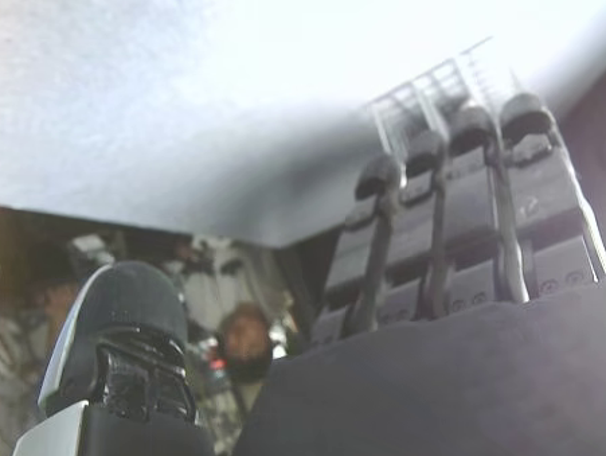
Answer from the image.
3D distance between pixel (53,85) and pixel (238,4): 10.9 centimetres
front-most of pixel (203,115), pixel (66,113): Pixel (66,113)
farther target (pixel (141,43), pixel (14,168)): Pixel (14,168)
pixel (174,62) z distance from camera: 28.1 centimetres
